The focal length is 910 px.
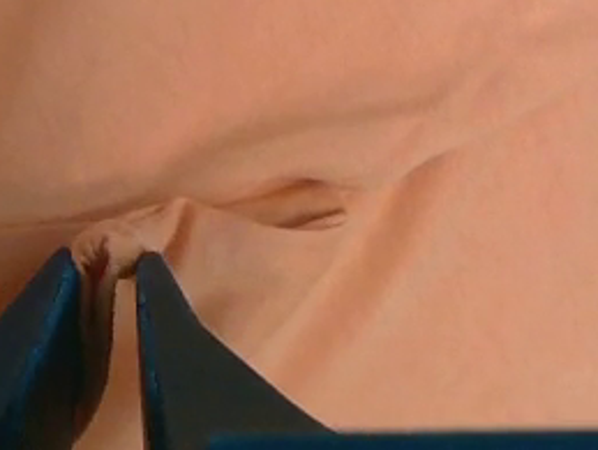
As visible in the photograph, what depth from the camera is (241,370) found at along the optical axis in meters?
0.096

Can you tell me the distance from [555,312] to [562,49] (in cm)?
6.6

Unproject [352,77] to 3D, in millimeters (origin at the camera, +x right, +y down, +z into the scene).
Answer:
(10, -30, 185)

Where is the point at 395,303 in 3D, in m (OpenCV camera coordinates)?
(0.021, 0.017, 0.210)

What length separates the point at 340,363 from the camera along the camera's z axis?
0.206 m

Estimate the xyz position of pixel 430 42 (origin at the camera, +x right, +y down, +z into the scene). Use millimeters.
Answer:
(27, -38, 193)

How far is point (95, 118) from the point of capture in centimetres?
15.7

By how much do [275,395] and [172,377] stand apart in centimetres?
1.1

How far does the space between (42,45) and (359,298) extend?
91 mm

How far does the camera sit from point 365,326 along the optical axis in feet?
0.679

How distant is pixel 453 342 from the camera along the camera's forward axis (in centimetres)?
22.4

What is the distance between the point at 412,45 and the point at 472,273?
5.9cm

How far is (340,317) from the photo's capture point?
202mm

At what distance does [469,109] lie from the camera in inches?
7.96

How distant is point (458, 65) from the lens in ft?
0.647

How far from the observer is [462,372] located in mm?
229

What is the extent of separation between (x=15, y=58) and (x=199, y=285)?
5.6cm

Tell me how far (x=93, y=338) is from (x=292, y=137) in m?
0.055
